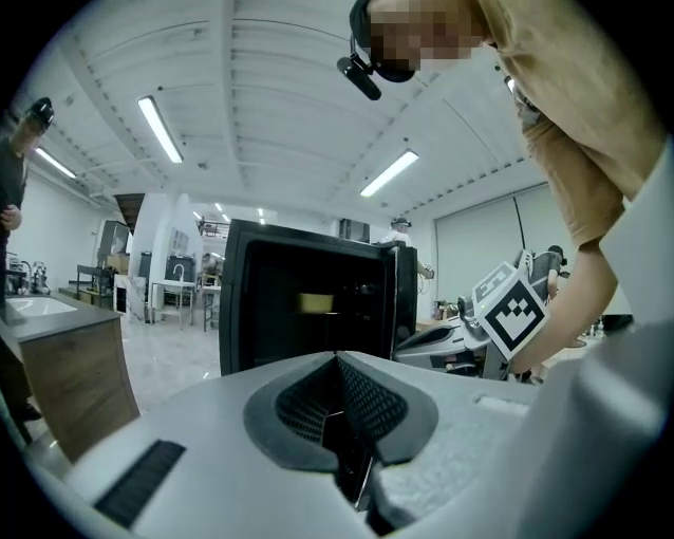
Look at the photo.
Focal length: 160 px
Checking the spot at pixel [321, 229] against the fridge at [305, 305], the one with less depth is the fridge at [305, 305].
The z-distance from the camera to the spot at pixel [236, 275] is 0.25 meters.
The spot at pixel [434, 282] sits 3.13 meters from the camera.
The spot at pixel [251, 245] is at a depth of 0.27 meters.
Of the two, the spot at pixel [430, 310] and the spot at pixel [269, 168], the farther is the spot at pixel [430, 310].
